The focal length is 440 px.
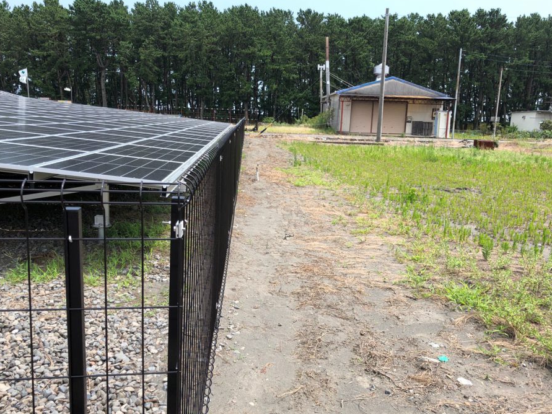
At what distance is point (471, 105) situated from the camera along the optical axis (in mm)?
62789

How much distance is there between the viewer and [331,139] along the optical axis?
89.1ft

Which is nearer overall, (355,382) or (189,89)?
(355,382)

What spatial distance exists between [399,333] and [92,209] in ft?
17.8

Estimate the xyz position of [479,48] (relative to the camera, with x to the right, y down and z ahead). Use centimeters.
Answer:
(2677, -2085, 5832)

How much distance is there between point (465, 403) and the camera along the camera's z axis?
3048 millimetres

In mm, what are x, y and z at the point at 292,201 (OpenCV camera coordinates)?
(371, -117, 9806)

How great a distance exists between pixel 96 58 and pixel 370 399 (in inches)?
2485

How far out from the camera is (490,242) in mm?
6312

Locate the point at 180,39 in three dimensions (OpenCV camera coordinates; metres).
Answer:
(-12.25, -21.43, 56.80)

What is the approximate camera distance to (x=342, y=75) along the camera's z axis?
63.4 metres

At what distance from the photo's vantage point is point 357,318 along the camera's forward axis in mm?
4311

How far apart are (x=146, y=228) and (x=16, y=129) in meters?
2.50

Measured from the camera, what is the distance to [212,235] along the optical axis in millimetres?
3340

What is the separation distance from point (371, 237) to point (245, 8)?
2548 inches

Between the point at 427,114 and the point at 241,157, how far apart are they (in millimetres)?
25778

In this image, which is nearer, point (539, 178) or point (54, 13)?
point (539, 178)

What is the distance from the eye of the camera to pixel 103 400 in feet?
9.45

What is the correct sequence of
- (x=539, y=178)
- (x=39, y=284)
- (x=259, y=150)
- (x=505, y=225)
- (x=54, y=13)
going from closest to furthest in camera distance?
(x=39, y=284) < (x=505, y=225) < (x=539, y=178) < (x=259, y=150) < (x=54, y=13)

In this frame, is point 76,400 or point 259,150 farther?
point 259,150

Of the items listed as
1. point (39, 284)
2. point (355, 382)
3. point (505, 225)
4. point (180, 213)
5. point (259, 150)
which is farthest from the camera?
point (259, 150)

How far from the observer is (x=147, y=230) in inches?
256

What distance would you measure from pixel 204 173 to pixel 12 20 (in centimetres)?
7266
